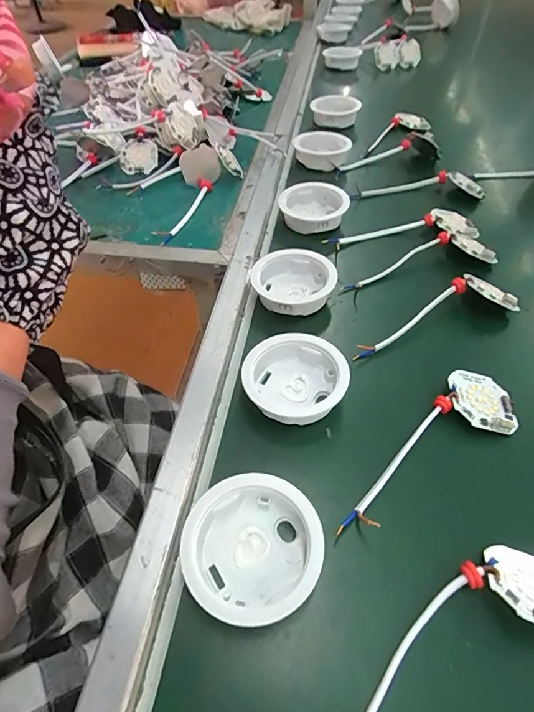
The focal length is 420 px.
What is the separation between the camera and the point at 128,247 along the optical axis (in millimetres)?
446

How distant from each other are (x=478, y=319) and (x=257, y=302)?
0.19 meters

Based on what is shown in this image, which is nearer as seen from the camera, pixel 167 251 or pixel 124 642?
pixel 124 642

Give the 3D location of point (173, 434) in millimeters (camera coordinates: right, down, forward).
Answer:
(-61, 51, 277)

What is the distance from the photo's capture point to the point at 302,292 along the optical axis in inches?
14.96

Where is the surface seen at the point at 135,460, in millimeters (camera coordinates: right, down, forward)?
(-123, 97, 396)

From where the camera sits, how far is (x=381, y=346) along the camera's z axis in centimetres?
33.9

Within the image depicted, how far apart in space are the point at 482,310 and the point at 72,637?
16.31 inches

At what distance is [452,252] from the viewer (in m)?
0.41

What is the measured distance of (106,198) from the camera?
0.52 meters

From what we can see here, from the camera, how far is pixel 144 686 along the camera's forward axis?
0.657 ft

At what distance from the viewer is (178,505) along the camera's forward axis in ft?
0.80

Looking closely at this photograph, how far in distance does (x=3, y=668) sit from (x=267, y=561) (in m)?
0.22

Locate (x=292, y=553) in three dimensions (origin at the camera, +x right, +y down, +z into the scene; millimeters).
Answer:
(14, 110, 236)

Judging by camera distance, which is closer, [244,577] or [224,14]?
[244,577]

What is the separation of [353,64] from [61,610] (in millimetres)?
932

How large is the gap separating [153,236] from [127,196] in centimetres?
9.8

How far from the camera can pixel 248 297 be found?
37.7cm

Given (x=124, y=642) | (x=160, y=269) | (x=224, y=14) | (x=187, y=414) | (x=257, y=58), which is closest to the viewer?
(x=124, y=642)

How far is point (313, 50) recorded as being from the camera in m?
0.88

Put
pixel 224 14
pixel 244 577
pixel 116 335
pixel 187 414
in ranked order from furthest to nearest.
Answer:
1. pixel 116 335
2. pixel 224 14
3. pixel 187 414
4. pixel 244 577

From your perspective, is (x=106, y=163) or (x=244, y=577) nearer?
(x=244, y=577)

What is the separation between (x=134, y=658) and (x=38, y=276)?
0.22 metres
